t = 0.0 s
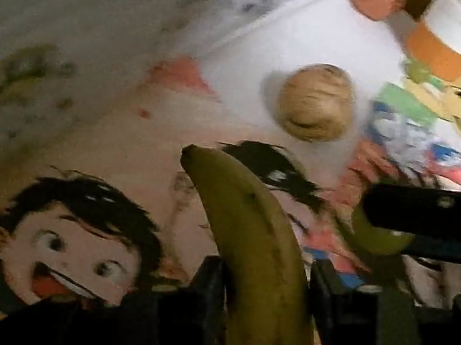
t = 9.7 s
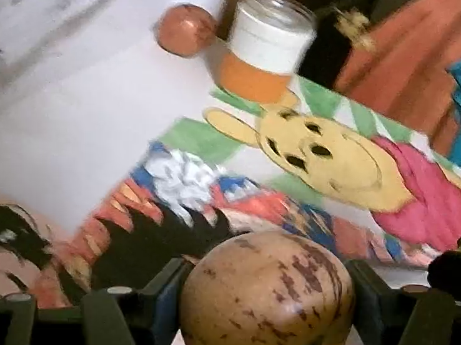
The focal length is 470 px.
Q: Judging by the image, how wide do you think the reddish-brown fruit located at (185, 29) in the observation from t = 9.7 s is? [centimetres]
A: 6.7cm.
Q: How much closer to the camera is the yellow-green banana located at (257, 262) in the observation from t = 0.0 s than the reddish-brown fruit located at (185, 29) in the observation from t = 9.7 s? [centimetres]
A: 38.1cm.
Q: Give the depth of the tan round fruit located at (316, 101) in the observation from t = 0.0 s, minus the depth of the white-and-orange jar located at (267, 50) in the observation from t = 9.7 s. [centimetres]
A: -17.0cm.
